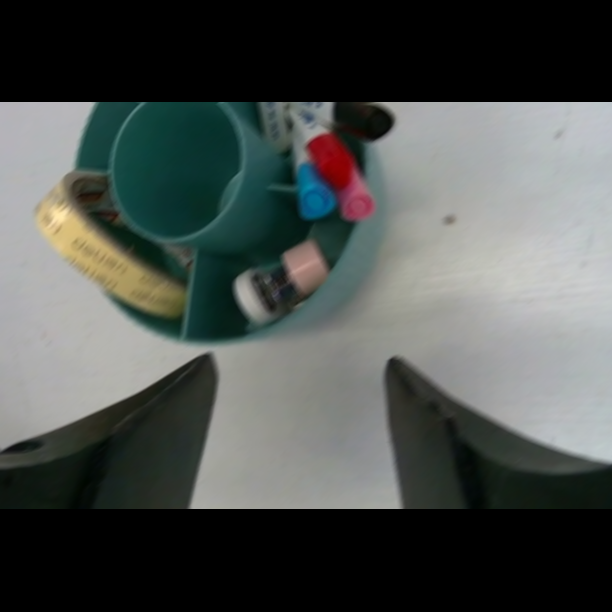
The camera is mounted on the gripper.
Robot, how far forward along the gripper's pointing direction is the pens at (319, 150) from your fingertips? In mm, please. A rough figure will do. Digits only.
77

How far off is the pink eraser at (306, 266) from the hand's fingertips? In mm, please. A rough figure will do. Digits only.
59

